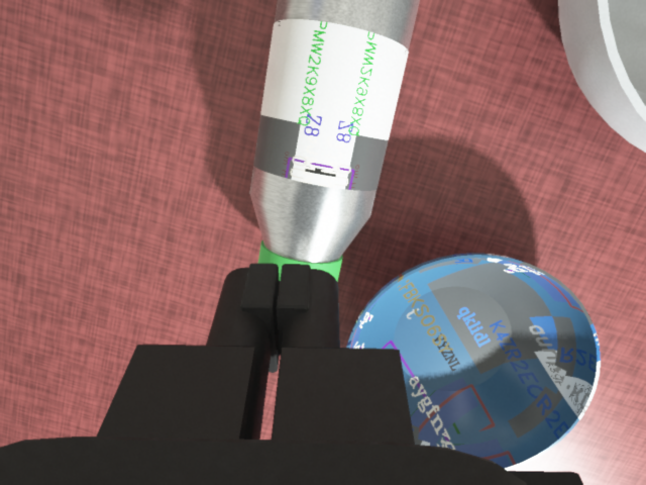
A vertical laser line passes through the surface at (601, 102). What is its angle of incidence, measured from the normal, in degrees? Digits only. 82
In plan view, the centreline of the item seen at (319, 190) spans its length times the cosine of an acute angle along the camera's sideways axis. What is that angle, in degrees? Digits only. 79
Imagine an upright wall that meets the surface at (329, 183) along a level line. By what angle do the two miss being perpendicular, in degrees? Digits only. 16
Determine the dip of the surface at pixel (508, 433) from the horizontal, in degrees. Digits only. 54
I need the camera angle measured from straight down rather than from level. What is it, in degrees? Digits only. 16
